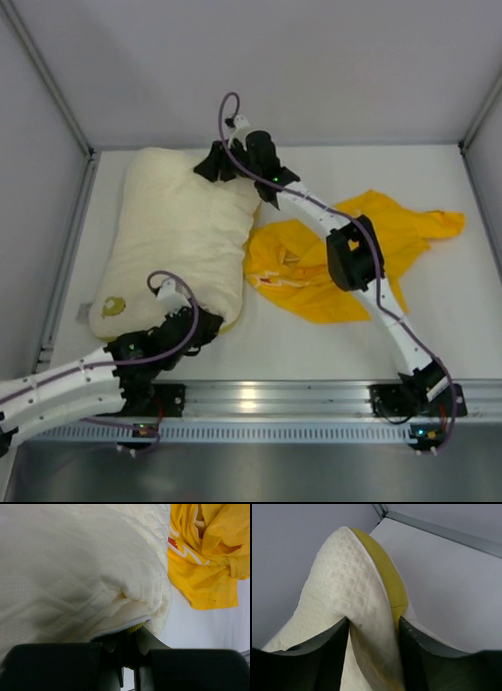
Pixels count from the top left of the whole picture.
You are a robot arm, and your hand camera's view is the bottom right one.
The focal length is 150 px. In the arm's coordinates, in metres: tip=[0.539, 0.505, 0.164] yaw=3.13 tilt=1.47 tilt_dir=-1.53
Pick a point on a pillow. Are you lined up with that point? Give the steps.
Pillow: pixel (341, 593)
Spot straight below the gripper: (373, 619)
Gap right in the image ≈ -0.016 m
Gap up in the image ≈ 0.019 m
Image right, in the arm's axes = (cos(yaw), sin(yaw)) = (cos(3.13), sin(3.13)) = (-1.000, 0.012)
Image up, in the arm's axes = (-sin(yaw), cos(yaw)) = (-0.012, -1.000)
Move = gap right × image right + gap up × image up = -0.016 × (-1.000, 0.012) + 0.019 × (-0.012, -1.000) = (0.016, -0.019) m
Target = tip + move = (0.539, 0.505) + (0.016, -0.019) = (0.555, 0.486) m
Distance to move = √(0.016² + (-0.019)²) = 0.025 m
Lined up (within 0.02 m)? 0.025 ≥ 0.02, so no
